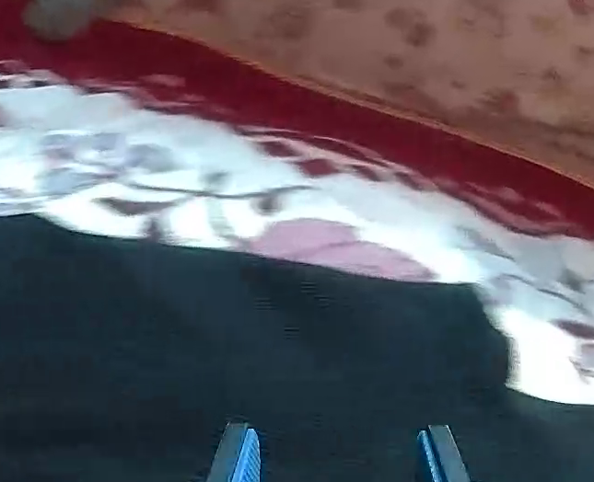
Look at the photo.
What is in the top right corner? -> Brownish material with dark red spots
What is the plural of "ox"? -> Oxen
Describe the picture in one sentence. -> A gripper's two blue-padded fingers point toward a large piece of dark cloth lying on white floral fabric with a red border, with brownish spotted material beyond it.
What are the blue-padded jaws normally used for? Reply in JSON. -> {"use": "gripping and holding objects"}
If you measured from the camera, would the spot at (125, 361) or the spot at (31, 149) be closer? -> the spot at (125, 361)
What's the extra depth of the spot at (125, 90) beyond the spot at (210, 391)? -> 20.7 centimeters
